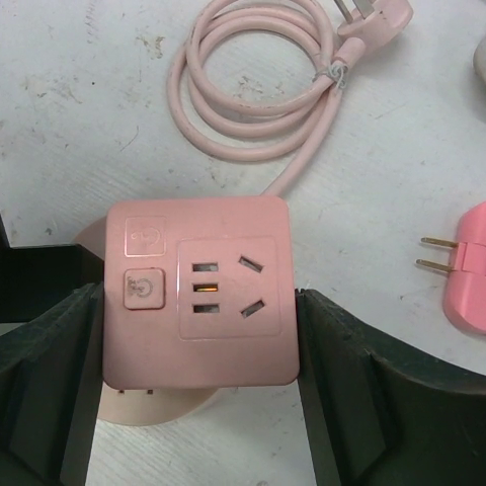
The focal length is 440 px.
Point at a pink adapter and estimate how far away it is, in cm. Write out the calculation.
Location: (198, 331)
Endpoints: (105, 297), (294, 289)
Size in pixels = √((294 - 105)² + (297 - 289)²) = 189 px
Actual size ≈ 5.7 cm
Depth = focal length · actual size / size in pixels = 440 · 5.7 / 189 = 13.3 cm
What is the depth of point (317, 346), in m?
0.12
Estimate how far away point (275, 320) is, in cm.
13.1
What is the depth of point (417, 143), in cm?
23.7
